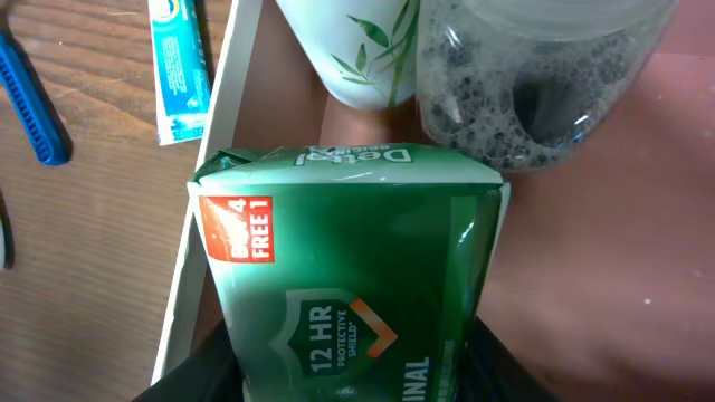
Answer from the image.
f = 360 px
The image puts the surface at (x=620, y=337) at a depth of 15 cm.
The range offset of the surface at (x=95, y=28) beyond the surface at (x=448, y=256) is 15 cm.
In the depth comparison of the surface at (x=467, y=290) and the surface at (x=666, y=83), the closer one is the surface at (x=467, y=290).
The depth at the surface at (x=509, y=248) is 16 cm.
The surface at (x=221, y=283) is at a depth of 7 cm.
